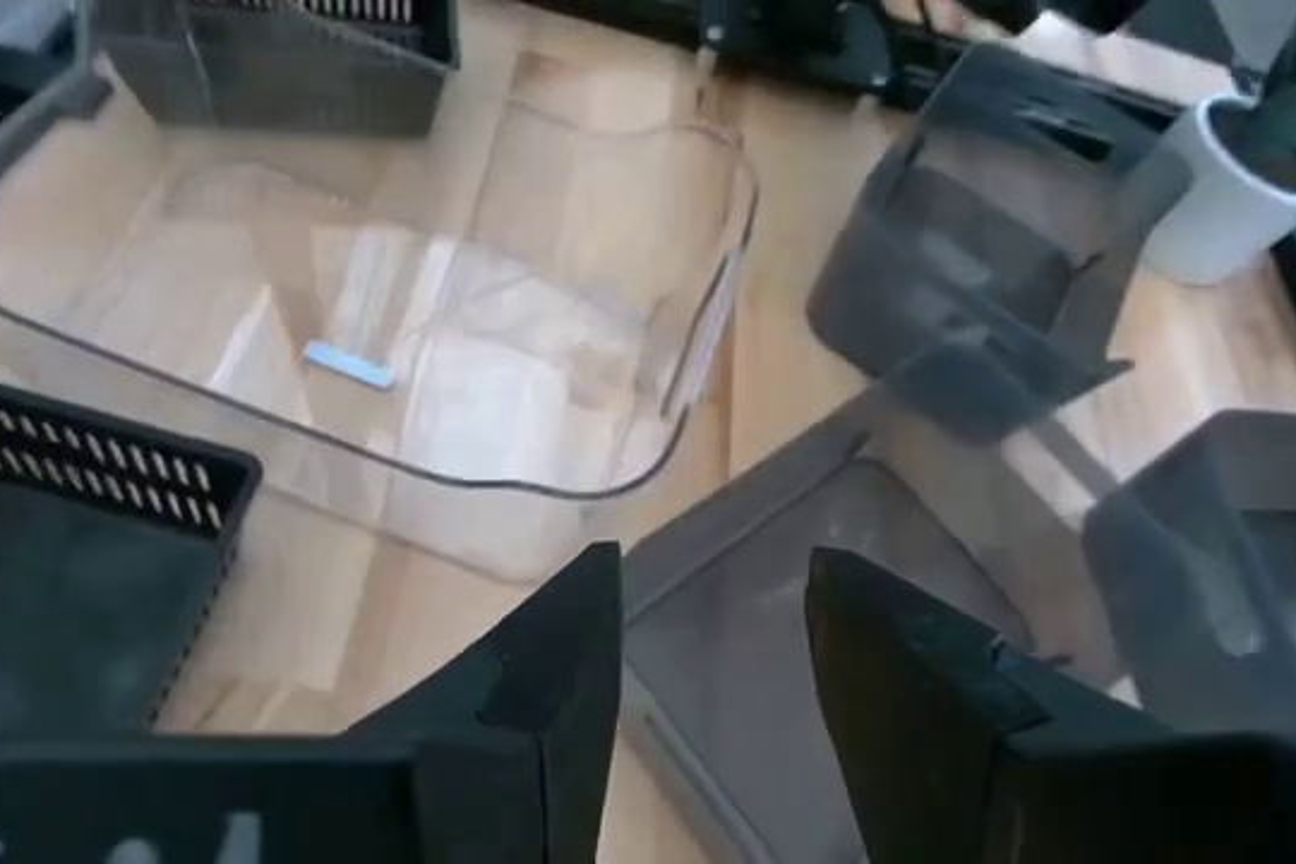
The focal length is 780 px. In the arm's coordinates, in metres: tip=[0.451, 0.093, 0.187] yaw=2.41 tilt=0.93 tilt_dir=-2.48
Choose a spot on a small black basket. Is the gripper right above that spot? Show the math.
Small black basket: at (66, 512)
Where the gripper would land: (554, 774)
Gap right in the image ≈ -0.182 m
Gap up in the image ≈ 0.080 m
Image right, in the arm's axes = (cos(yaw), sin(yaw)) = (cos(2.41), sin(2.41)) = (-0.744, 0.668)
Image up, in the arm's axes = (-sin(yaw), cos(yaw)) = (-0.668, -0.744)
Move = gap right * image right + gap up * image up = -0.182 * (-0.744, 0.668) + 0.080 * (-0.668, -0.744) = (0.082, -0.181) m
Goal = tip + move = (0.451, 0.093) + (0.082, -0.181) = (0.533, -0.088) m
Length of the move = sqrt(0.082^2 + (-0.181)^2) = 0.199 m
Lined up (within 0.02 m)? 0.199 >= 0.02, so no
